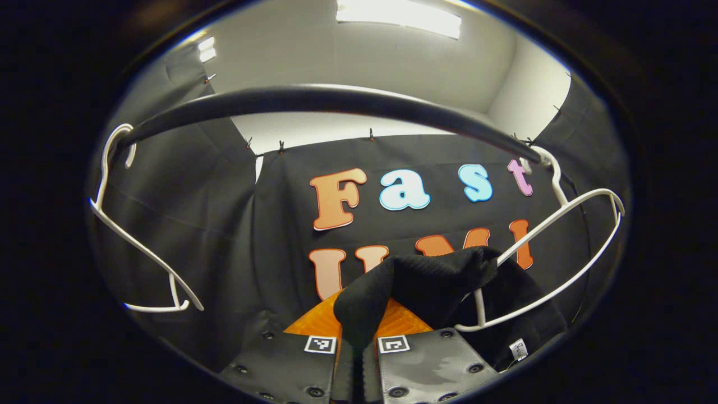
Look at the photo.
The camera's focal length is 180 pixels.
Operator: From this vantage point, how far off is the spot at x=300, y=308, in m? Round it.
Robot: roughly 0.68 m
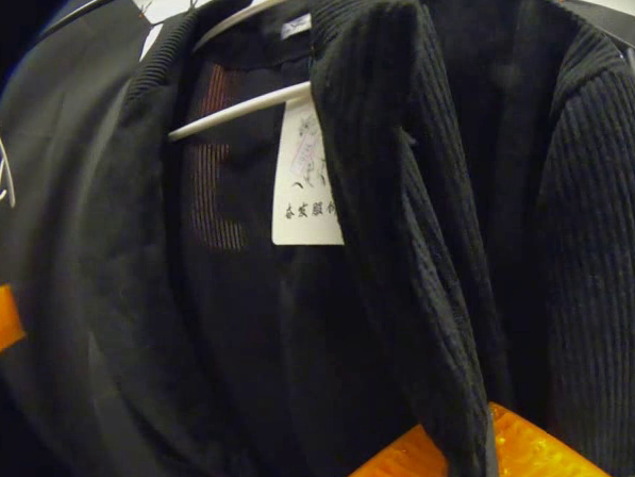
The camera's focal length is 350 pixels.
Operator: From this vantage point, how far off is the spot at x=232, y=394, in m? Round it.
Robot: roughly 0.21 m
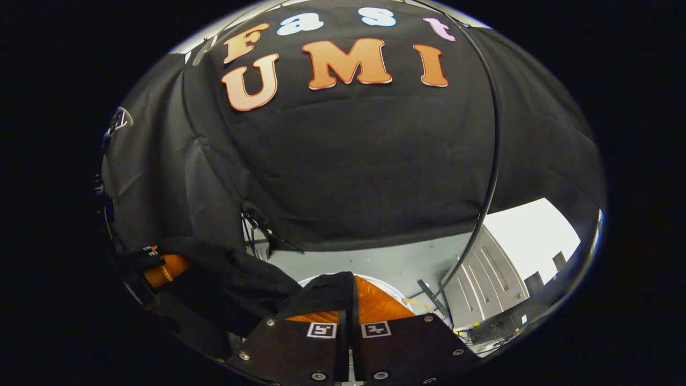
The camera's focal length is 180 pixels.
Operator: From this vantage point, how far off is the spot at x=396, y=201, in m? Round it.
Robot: roughly 0.91 m
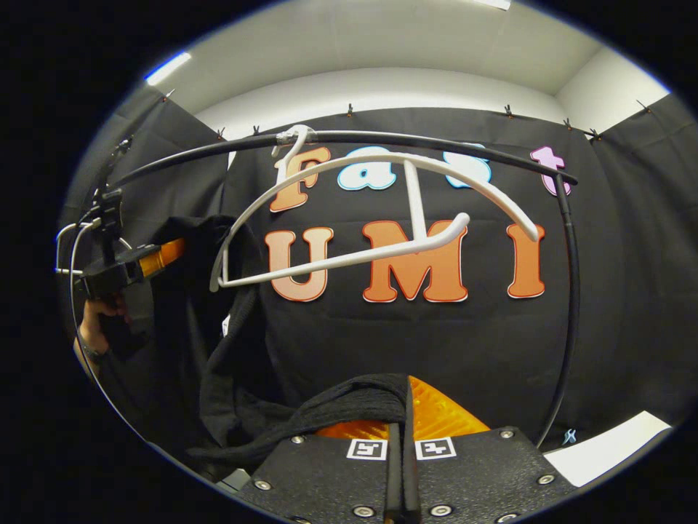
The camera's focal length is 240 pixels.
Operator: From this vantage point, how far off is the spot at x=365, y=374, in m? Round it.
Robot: roughly 0.79 m
